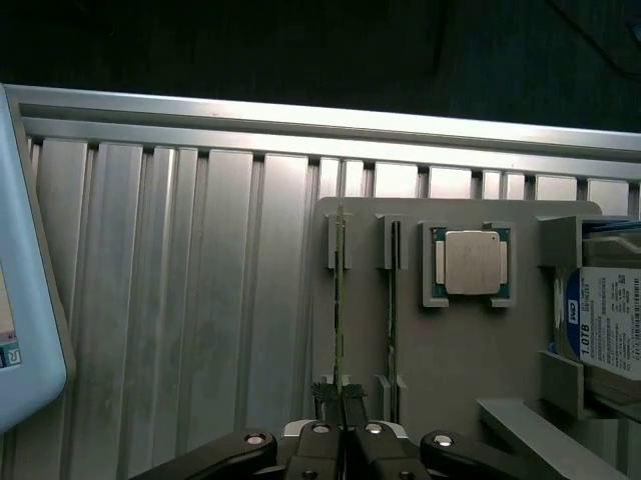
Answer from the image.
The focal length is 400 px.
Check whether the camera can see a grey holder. yes
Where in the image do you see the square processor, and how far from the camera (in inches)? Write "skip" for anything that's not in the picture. [472, 262], 10.3in
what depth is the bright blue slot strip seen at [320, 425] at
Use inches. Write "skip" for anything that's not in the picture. skip
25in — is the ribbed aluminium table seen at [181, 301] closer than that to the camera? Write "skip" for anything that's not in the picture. yes
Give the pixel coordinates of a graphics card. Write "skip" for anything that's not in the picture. skip
